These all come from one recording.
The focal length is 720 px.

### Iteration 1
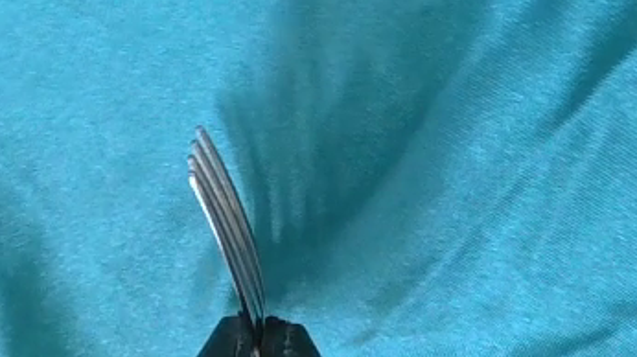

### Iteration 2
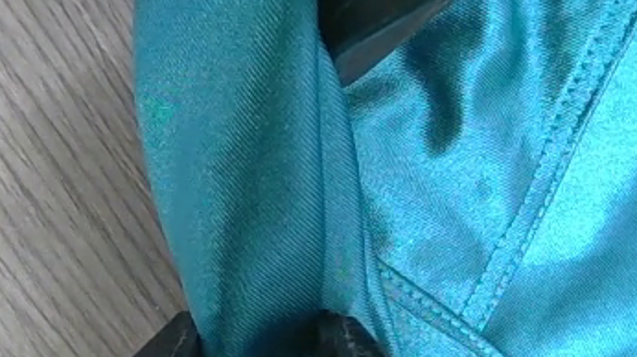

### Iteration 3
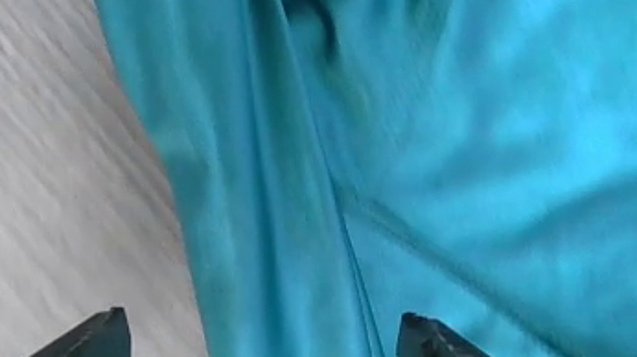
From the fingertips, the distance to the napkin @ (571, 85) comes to 5.1 inches.
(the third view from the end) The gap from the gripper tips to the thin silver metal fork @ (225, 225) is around 1.0 inches.
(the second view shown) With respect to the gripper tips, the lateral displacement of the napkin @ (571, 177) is 2.8 inches right.
